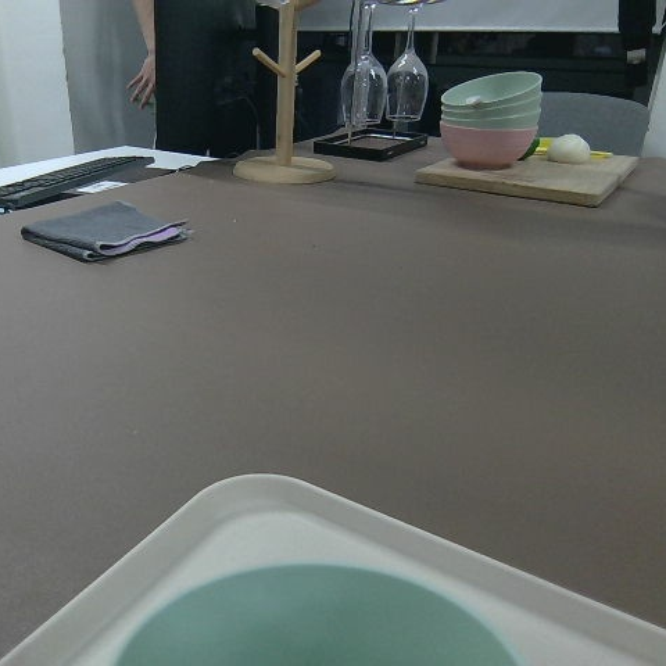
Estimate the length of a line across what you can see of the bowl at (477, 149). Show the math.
Physical span ≈ 10.9 cm
Edges: (445, 145), (526, 148)
Span in pixels = √((526 − 445)² + (148 − 145)²) = 81 px
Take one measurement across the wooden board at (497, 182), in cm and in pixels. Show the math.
Physical span ≈ 26.3 cm
Edges: (425, 184), (622, 180)
Span in pixels = √((622 − 425)² + (184 − 180)²) = 197 px
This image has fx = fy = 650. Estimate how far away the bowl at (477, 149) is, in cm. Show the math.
Depth = focal length × physical span / span in pixels = 650 × 10.9 / 81 = 87.5 cm
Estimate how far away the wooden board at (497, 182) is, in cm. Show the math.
Depth = focal length × physical span / span in pixels = 650 × 26.3 / 197 = 86.8 cm
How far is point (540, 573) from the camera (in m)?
0.251
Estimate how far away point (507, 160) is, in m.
0.895
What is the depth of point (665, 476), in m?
0.306
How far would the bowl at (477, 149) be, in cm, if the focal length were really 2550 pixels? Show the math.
Depth = focal length × physical span / span in pixels = 2550 × 10.9 / 81 = 343.1 cm
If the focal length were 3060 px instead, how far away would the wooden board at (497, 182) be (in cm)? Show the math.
Depth = focal length × physical span / span in pixels = 3060 × 26.3 / 197 = 408.5 cm
